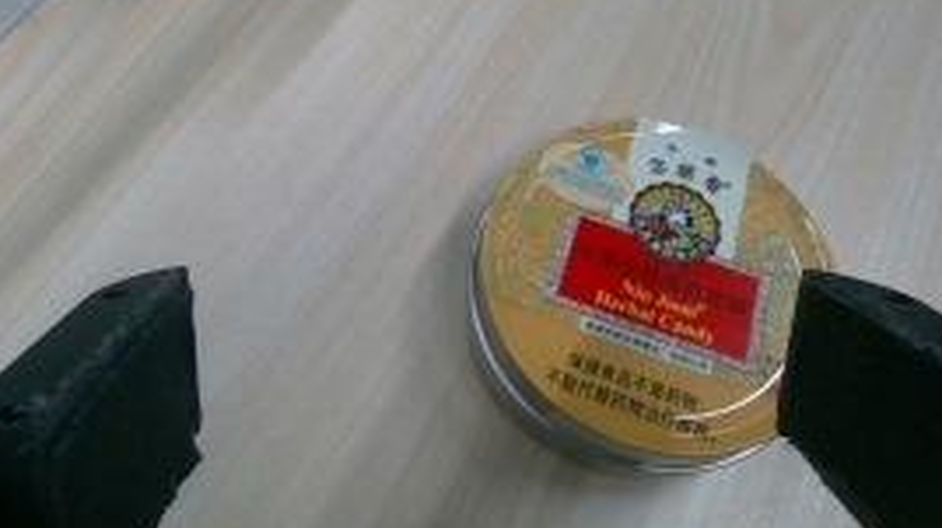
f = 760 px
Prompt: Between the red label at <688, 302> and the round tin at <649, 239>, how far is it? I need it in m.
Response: 0.014 m

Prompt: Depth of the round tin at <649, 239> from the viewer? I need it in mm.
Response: 145 mm

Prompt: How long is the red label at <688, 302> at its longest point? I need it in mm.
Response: 36 mm

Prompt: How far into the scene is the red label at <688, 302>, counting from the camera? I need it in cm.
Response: 14.0 cm

